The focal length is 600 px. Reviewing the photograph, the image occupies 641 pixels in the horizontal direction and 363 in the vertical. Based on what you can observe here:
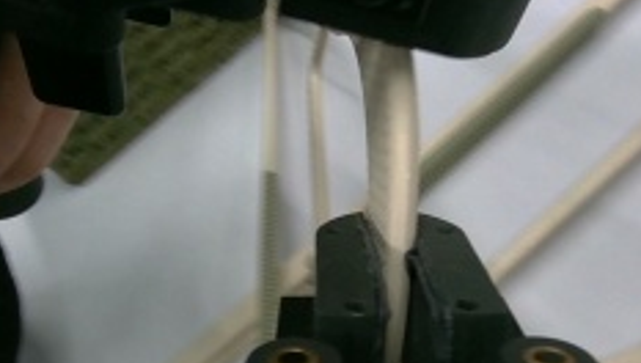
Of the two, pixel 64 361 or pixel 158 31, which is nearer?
pixel 64 361

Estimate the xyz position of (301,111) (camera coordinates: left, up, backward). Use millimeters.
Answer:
(9, 33, -286)

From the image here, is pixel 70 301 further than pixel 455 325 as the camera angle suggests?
Yes

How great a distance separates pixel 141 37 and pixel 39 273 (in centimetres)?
12.7

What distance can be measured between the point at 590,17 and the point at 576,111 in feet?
0.147

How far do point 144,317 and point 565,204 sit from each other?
0.550 feet

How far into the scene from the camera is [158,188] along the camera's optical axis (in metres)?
0.294

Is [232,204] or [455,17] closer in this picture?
[455,17]

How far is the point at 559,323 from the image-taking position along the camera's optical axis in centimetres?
17.1

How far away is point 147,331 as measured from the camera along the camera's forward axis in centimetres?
23.9

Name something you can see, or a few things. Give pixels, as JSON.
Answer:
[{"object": "lifted hanger", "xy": [386, 116]}]

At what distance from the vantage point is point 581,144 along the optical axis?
20.7cm

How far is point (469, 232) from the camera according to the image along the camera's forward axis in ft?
0.669

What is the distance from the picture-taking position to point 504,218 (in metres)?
0.201

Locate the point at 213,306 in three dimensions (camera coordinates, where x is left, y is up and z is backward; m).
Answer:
(0.042, -0.049, -0.232)

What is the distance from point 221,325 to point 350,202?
69 mm

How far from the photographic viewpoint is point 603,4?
0.239 metres

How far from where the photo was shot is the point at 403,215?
10.2cm
